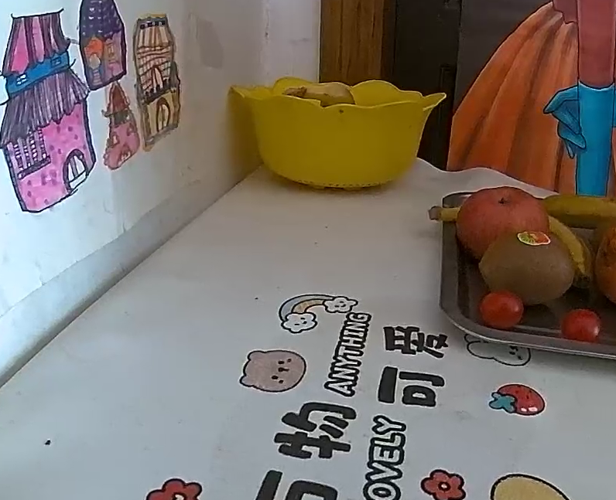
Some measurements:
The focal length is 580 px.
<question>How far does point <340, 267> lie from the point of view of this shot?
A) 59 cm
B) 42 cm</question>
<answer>B</answer>
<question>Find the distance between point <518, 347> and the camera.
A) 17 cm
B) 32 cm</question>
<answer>B</answer>
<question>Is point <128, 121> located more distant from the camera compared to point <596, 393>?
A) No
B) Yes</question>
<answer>B</answer>
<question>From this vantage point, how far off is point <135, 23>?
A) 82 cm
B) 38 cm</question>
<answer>B</answer>
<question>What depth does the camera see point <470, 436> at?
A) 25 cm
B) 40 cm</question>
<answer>A</answer>
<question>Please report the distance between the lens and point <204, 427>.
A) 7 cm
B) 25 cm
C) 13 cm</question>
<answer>B</answer>
